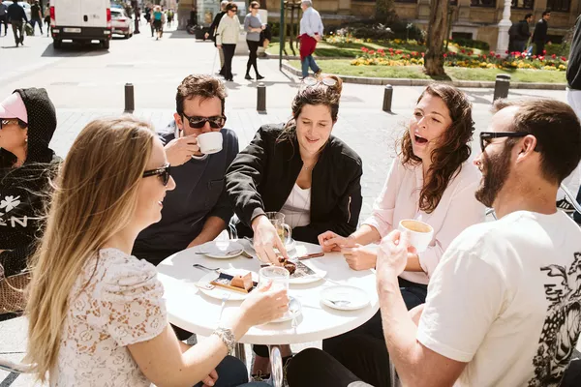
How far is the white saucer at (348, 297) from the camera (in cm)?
232.8
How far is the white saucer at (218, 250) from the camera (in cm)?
284.4
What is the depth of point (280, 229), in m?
2.740
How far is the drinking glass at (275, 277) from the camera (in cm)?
214.1
